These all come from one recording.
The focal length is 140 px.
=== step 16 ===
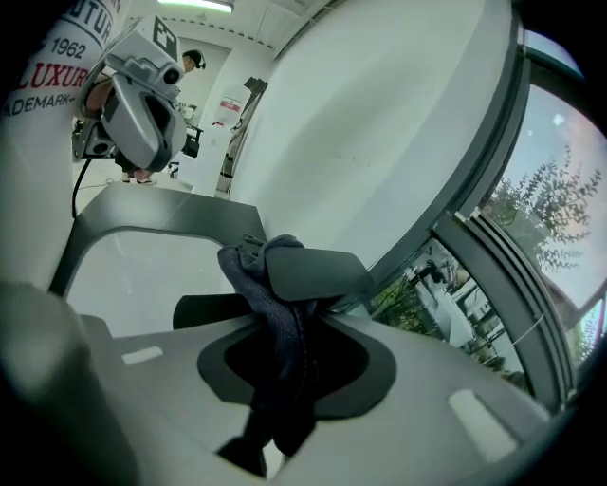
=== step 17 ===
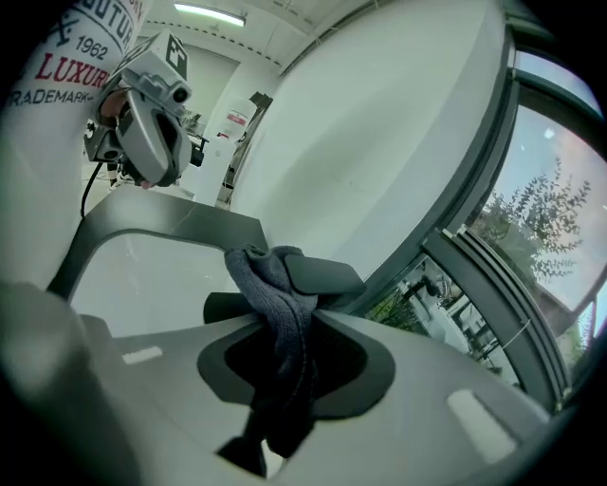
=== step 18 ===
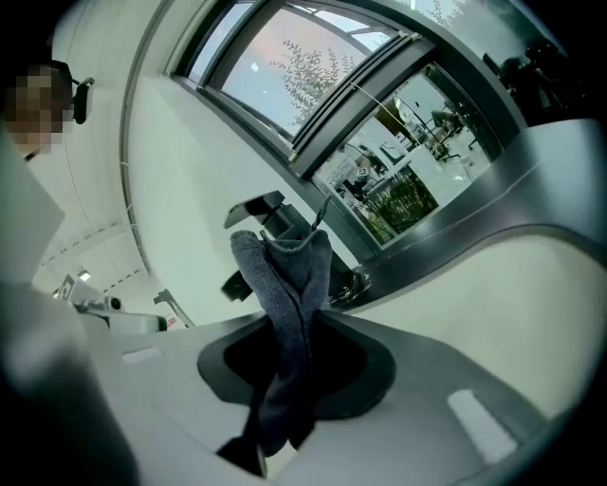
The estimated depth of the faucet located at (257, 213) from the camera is 188 millimetres.
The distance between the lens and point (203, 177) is 355 millimetres.
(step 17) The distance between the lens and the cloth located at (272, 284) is 98 millimetres.
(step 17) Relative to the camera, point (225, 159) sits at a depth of 1297 millimetres.
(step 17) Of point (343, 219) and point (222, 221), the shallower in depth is point (343, 219).
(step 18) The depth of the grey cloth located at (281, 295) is 83 millimetres.
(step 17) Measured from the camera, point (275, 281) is 99 millimetres away.
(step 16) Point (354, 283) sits 116 millimetres from the camera.
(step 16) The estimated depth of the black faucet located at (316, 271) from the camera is 110 millimetres.
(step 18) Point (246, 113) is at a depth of 493 millimetres.
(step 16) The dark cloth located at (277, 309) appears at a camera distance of 85 millimetres.
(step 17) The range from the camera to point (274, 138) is 855 millimetres.
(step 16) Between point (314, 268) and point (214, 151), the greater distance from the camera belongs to point (214, 151).
